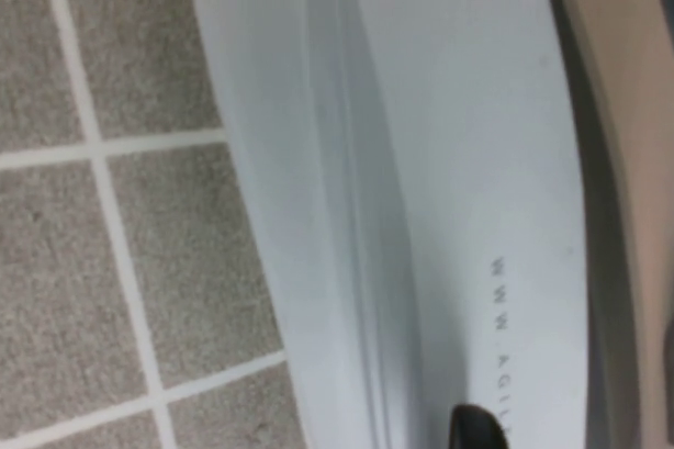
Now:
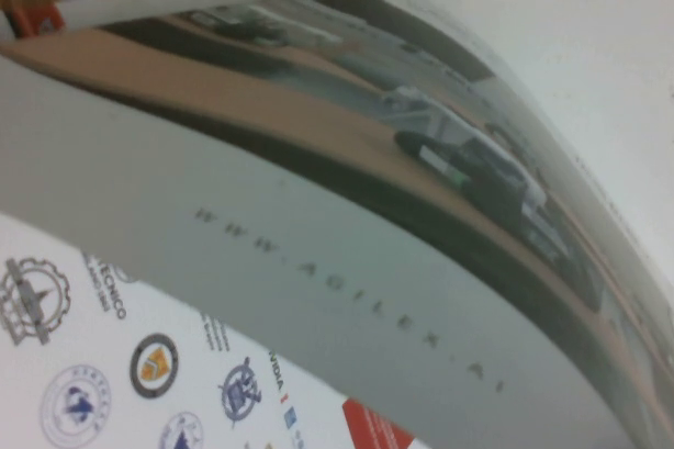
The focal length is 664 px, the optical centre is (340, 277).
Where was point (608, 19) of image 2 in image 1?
out of view
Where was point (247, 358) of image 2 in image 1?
out of view
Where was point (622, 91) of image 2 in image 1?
out of view
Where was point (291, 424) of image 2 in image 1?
out of view
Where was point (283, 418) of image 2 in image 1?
out of view
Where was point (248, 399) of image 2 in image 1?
out of view
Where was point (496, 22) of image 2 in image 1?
out of view
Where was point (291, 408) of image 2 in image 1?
out of view
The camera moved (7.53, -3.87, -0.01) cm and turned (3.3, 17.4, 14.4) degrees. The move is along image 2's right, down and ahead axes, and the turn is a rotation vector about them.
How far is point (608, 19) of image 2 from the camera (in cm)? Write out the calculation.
Same point in image 1: out of view, so can't triangulate
Depth by eye ≈ 30.7 cm
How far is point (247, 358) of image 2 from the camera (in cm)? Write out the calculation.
Same point in image 1: out of view, so can't triangulate
Depth by eye ≈ 22.5 cm
